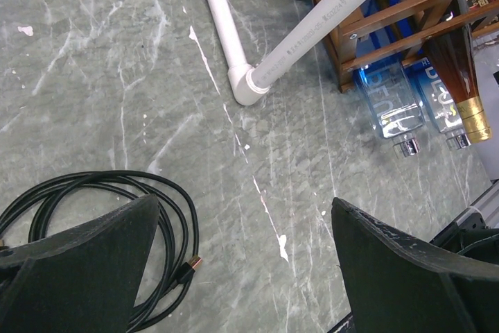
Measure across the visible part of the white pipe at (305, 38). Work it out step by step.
True span ≈ 2.4 cm
Edge pixels: (295, 27), (312, 46)
Span in pixels = √((312 - 295)² + (46 - 27)²) = 25 px
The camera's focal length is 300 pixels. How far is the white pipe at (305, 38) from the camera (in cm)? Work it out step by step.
Depth = focal length · true span / span in pixels = 300 · 2.4 / 25 = 28.8 cm
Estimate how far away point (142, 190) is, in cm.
30.3
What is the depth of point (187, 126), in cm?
35.3
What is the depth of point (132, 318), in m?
0.27
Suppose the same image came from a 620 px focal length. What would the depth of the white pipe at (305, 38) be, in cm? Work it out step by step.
Depth = focal length · true span / span in pixels = 620 · 2.4 / 25 = 59.5 cm
